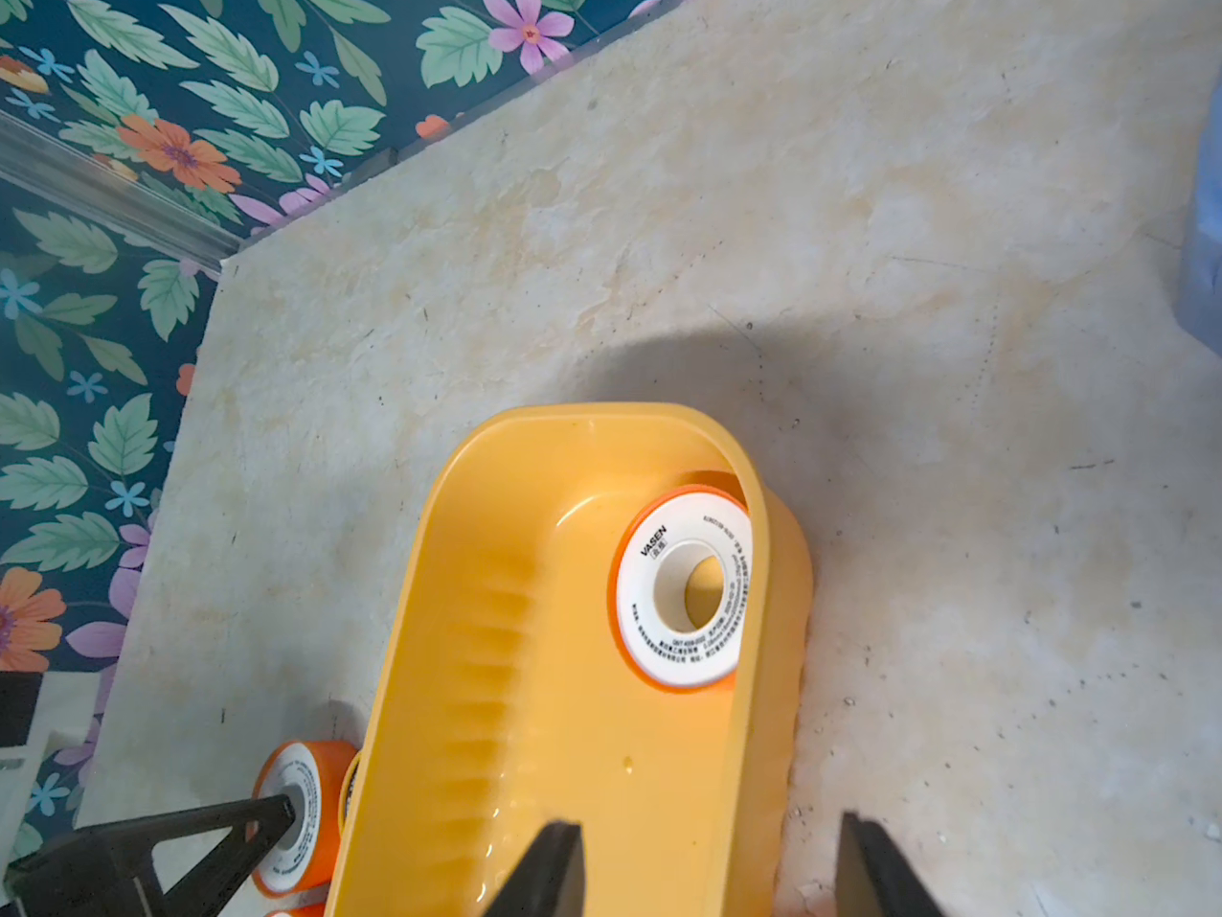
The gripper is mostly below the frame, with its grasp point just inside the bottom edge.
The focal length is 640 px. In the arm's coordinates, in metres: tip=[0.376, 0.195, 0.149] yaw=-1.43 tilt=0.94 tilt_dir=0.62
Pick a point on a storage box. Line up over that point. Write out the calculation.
Storage box: pixel (498, 687)
Going straight down, the gripper lands at: (917, 794)
Error right in the image: about -0.173 m
Error up in the image: about 0.034 m
Image right, in the arm's axes = (cos(yaw), sin(yaw)) = (cos(-1.43), sin(-1.43)) = (0.140, -0.990)
Image up, in the arm's axes = (-sin(yaw), cos(yaw)) = (0.990, 0.140)
Move = error right * image right + error up * image up = -0.173 * (0.140, -0.990) + 0.034 * (0.990, 0.140) = (0.009, 0.176) m
Goal = tip + move = (0.376, 0.195) + (0.009, 0.176) = (0.385, 0.371) m
Length of the move = sqrt(0.009^2 + 0.176^2) = 0.176 m
Already lined up (within 0.02 m)? 0.176 >= 0.02, so no
